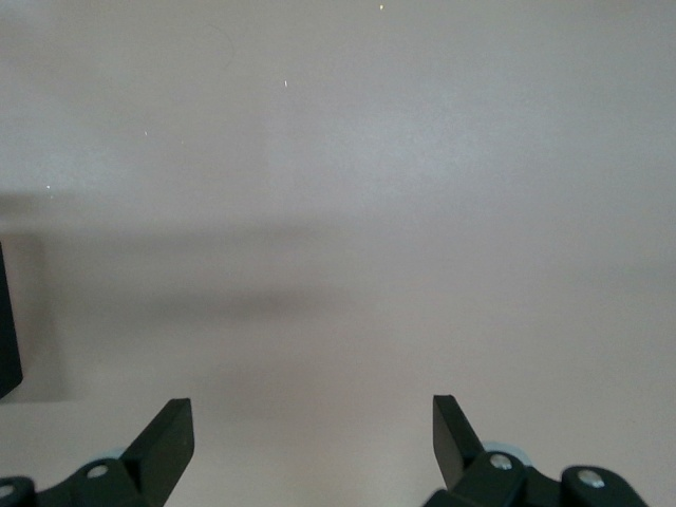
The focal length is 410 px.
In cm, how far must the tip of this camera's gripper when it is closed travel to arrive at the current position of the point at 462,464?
6.7

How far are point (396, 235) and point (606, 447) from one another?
0.465 metres

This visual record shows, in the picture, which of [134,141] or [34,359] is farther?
[34,359]

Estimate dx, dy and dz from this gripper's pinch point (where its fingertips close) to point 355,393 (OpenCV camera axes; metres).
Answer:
(0.033, 0.146, 0.445)

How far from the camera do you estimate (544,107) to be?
53.6 centimetres

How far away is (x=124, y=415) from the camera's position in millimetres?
618

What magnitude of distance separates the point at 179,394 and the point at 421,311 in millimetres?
382

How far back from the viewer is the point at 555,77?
20.85 inches

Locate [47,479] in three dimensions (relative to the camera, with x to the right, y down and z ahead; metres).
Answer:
(-0.460, 0.351, 0.635)

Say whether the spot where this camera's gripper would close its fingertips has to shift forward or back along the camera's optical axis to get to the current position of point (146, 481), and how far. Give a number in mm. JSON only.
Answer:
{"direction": "back", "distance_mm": 49}

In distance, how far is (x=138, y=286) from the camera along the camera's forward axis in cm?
58.3

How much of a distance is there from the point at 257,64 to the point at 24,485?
529 mm

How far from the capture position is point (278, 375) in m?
0.605

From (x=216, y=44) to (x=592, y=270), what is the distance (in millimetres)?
597

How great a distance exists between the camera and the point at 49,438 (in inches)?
24.64

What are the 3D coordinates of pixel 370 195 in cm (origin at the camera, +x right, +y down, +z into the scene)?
(4.0, -8.1, 55.8)

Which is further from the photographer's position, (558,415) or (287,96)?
(558,415)

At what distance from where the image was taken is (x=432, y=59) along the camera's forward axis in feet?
1.730

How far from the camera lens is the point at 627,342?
591mm

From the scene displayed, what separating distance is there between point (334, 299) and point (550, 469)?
43.2 cm

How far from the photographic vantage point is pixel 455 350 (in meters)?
0.595

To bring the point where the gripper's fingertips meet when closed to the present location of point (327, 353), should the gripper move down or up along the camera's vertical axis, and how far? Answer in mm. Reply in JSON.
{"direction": "down", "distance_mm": 84}

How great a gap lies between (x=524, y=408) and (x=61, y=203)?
731mm

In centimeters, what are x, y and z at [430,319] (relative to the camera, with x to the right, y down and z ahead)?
(12.9, 9.3, 58.8)

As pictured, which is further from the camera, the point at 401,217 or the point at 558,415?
the point at 558,415
